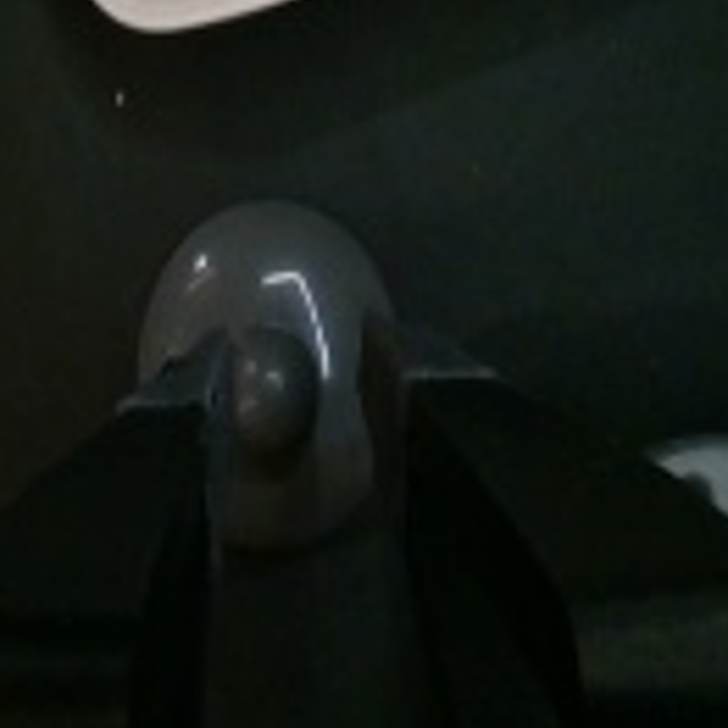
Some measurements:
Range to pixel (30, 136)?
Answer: 19.2cm.
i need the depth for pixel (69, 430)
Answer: 19.8cm.
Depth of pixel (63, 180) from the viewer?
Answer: 19.3cm.
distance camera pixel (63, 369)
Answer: 19.6cm.
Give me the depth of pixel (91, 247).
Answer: 19.5cm.
